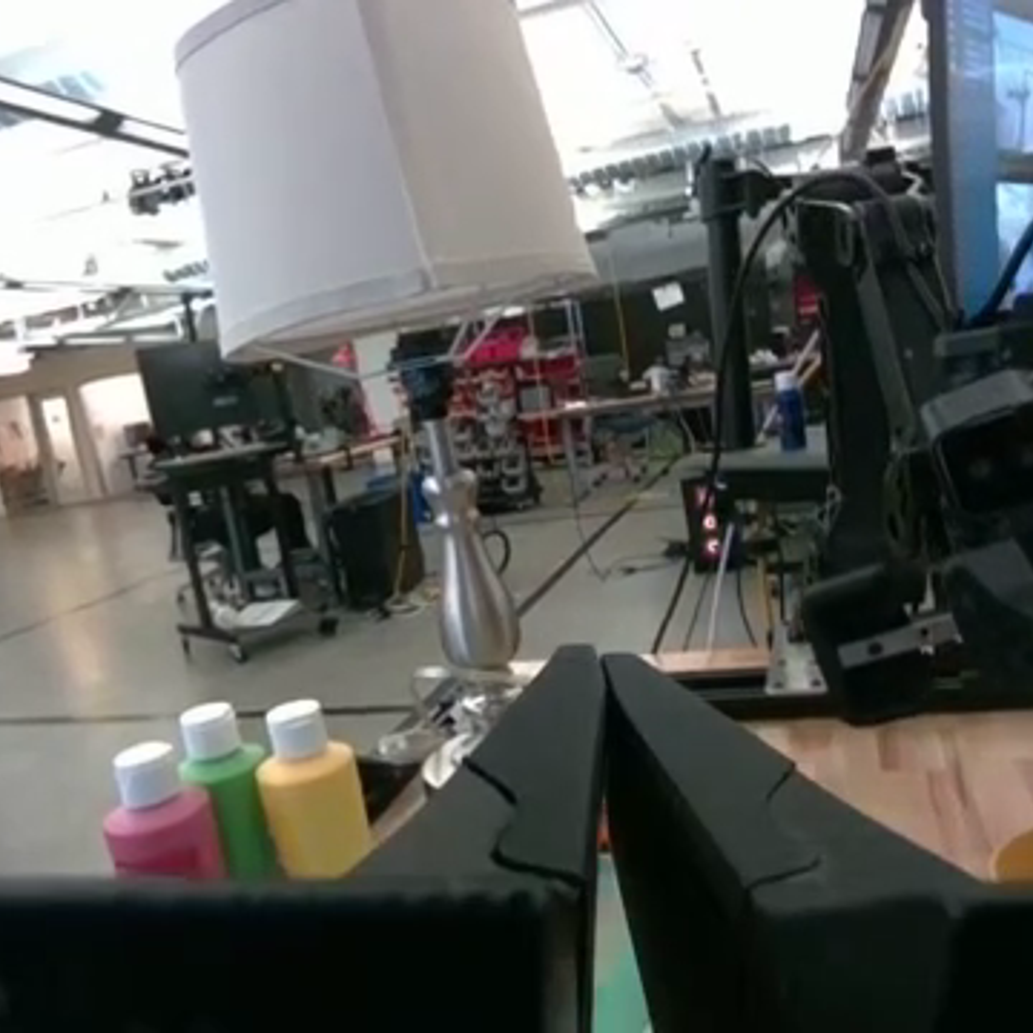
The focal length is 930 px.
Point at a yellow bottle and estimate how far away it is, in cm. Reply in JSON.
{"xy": [311, 790], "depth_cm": 45.5}
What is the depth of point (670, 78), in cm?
445.7
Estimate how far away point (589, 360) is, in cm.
463.7
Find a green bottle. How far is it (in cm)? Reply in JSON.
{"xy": [222, 758], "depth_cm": 45.4}
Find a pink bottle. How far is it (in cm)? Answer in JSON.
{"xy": [156, 830], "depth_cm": 41.8}
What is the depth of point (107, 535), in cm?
511.6
